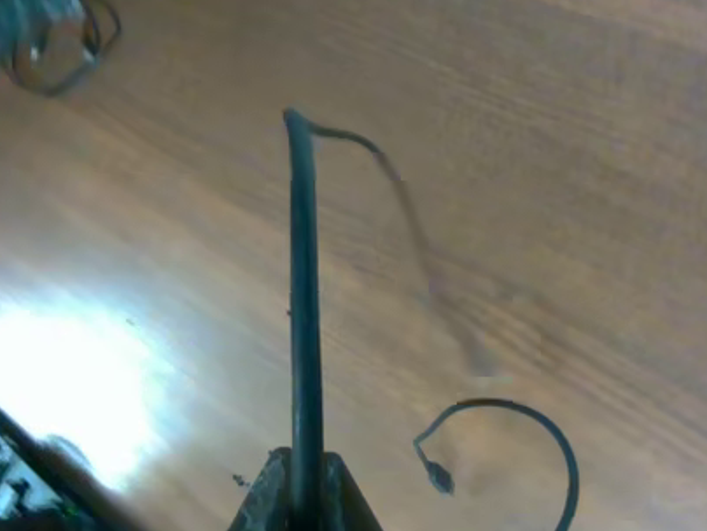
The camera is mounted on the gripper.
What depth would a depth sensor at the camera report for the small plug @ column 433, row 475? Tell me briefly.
I'd estimate 44.4 centimetres.
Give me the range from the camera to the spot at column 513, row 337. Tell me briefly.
It's roughly 44.9 centimetres from the lens.
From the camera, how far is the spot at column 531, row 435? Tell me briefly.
I'd say 43.2 centimetres.
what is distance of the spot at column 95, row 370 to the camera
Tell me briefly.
It's about 54.2 centimetres away.
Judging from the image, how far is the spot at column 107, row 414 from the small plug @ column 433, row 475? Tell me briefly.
Roughly 31.1 centimetres in a straight line.
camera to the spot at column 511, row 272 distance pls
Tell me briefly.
I'd estimate 45.9 centimetres.
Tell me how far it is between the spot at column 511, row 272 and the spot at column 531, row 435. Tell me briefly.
That's roughly 12.4 centimetres.
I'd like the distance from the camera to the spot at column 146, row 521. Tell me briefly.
It's roughly 49.8 centimetres from the lens.
